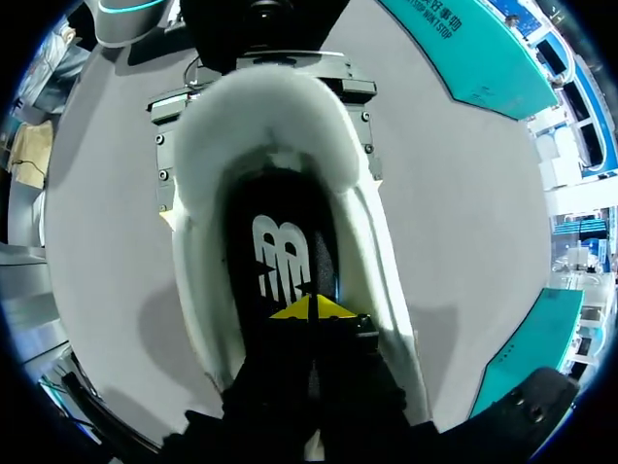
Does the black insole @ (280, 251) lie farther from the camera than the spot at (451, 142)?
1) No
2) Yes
1)
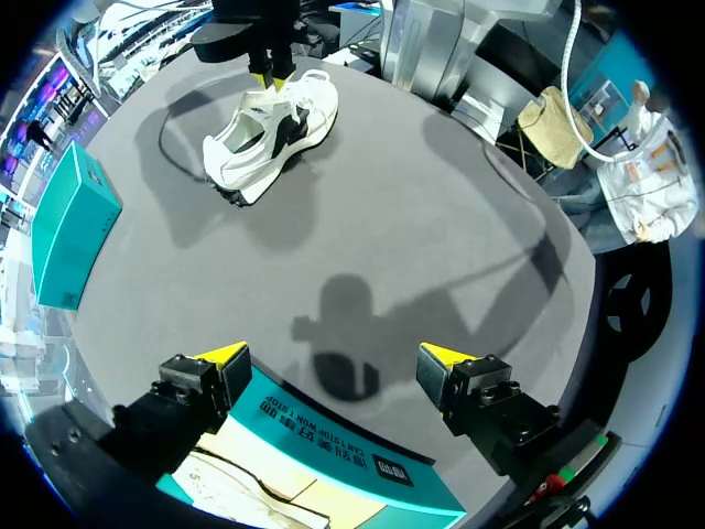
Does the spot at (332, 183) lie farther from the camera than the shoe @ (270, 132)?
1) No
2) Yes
2)
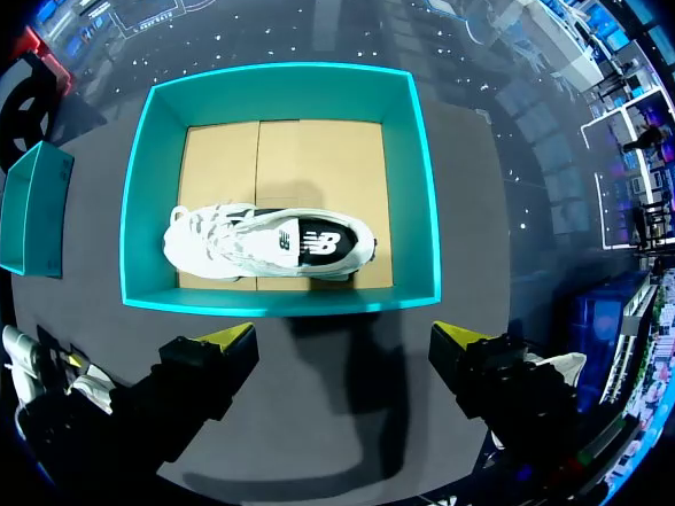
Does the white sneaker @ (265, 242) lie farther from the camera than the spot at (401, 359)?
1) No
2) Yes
1)
